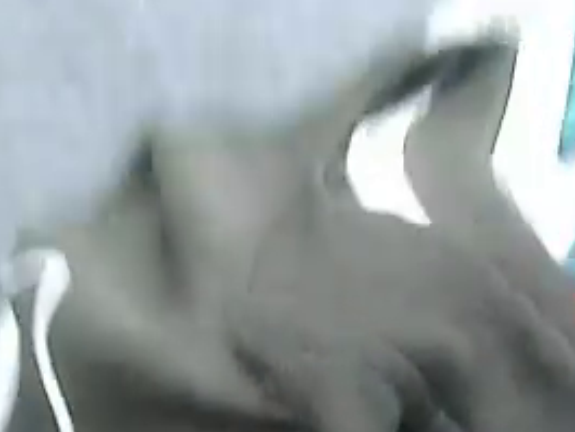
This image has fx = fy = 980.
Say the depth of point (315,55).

about 15.5 inches

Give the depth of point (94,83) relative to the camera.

about 15.0 inches

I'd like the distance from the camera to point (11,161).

about 14.1 inches

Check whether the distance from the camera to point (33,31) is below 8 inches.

no

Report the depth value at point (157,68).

about 15.2 inches

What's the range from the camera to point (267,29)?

about 15.8 inches

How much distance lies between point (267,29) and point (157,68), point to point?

about 1.8 inches

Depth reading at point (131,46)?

about 15.5 inches

